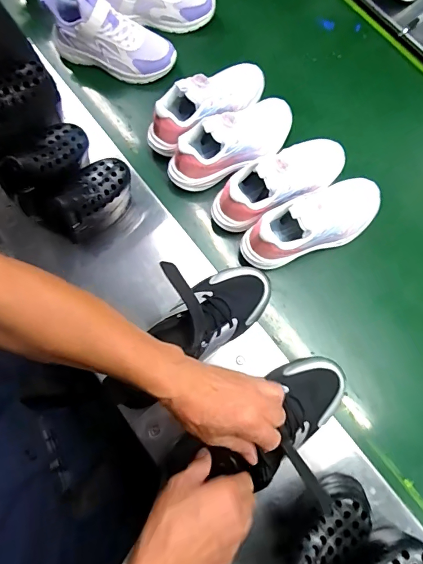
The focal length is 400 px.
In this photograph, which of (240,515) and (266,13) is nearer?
(240,515)

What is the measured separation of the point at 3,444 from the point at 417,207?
651 millimetres

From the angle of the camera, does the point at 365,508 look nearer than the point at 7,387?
No

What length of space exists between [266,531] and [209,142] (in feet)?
1.873

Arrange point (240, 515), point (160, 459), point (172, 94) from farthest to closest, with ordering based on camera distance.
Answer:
point (172, 94) → point (160, 459) → point (240, 515)

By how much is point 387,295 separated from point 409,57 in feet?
1.518

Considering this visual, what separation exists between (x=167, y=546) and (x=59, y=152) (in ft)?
1.571

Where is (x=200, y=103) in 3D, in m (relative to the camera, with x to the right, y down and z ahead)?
(-0.018, -0.283, 0.605)

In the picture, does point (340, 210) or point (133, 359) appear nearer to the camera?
point (133, 359)

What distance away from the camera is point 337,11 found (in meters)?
0.750

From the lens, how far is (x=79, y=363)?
14.42 inches

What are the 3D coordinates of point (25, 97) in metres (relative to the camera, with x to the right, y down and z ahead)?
(-0.251, -0.252, 0.520)

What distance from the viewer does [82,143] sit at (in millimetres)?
568

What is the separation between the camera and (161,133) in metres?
0.628

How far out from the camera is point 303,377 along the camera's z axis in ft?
1.743

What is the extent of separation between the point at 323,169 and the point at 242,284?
25.0cm

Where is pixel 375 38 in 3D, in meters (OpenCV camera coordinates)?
(0.318, -0.476, 0.736)

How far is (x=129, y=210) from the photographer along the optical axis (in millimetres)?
653

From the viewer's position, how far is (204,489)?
0.401 m

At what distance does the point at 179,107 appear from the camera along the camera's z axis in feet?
2.111

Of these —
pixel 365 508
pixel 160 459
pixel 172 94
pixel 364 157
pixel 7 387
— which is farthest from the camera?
pixel 364 157

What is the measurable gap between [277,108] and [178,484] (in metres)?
0.569

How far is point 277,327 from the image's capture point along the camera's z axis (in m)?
0.628
